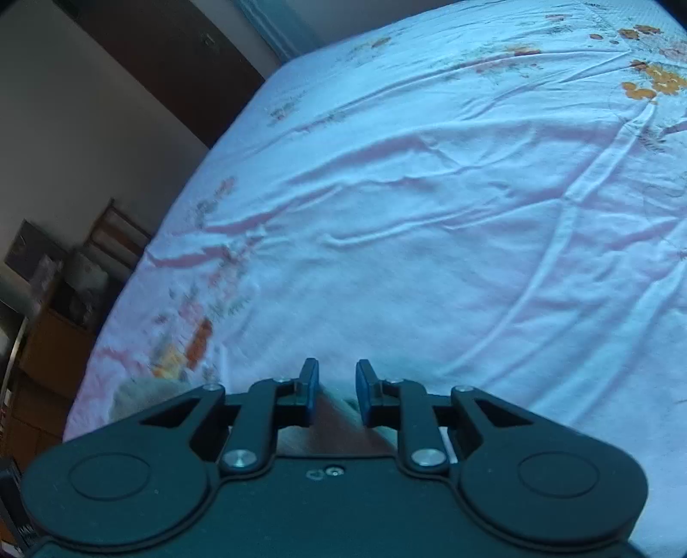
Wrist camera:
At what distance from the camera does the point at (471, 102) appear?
265 mm

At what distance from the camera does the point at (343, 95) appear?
478 mm

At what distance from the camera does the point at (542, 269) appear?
155 mm

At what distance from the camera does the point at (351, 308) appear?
225 mm

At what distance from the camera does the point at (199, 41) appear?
1253 mm

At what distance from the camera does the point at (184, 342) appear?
360 mm

